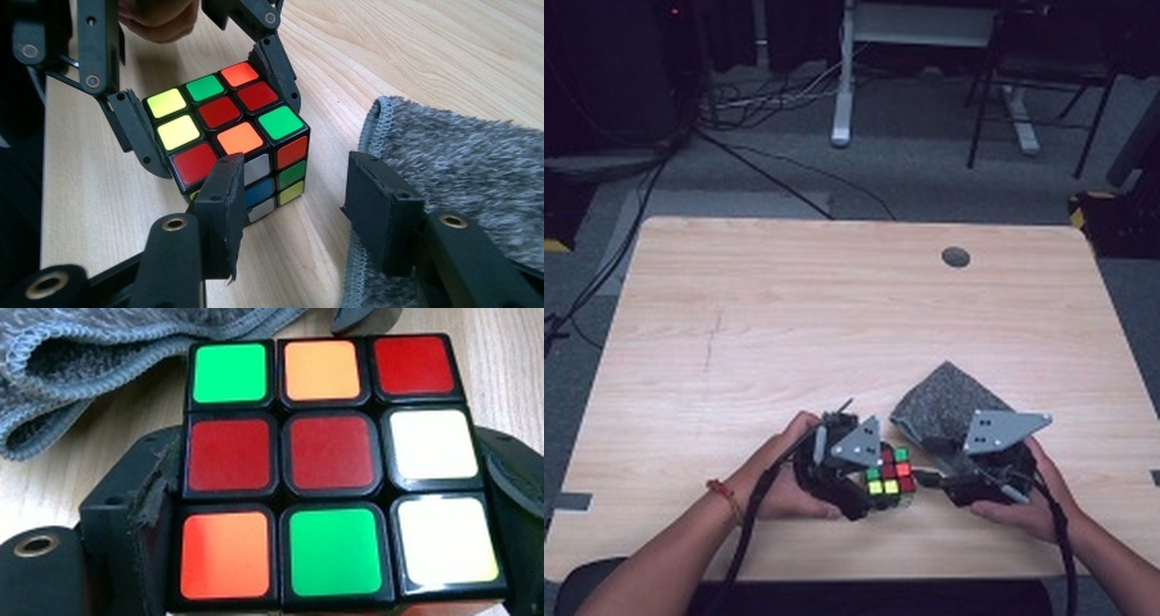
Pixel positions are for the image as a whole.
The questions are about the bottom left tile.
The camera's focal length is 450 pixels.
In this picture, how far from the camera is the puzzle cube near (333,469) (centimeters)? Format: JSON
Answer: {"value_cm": 7.5}
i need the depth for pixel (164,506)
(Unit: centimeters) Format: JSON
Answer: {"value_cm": 7.3}
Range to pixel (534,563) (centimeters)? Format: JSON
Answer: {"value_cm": 6.5}
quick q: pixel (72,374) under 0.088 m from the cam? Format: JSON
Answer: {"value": false}
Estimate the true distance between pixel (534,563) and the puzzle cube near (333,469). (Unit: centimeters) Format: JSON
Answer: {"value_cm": 3.4}
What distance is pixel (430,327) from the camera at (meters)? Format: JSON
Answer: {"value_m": 0.169}
